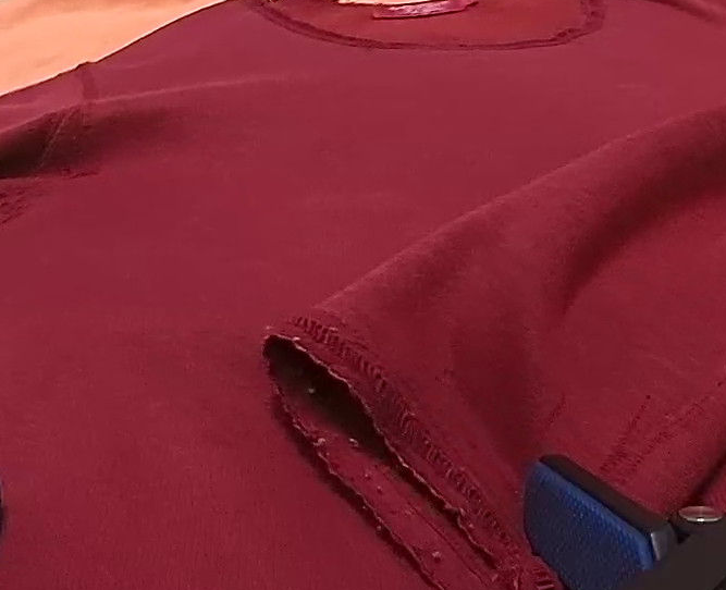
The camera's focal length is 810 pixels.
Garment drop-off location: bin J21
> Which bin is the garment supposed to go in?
Bin J21
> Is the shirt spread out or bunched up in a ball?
It's spread out, with a sleeve lying across the front.
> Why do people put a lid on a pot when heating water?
A lid traps heat and steam, so the water boils sooner.
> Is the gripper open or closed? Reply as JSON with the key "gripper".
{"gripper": "open"}
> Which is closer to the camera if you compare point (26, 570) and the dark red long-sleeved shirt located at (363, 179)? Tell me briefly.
Point (26, 570), I think.
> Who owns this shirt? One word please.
Unknown
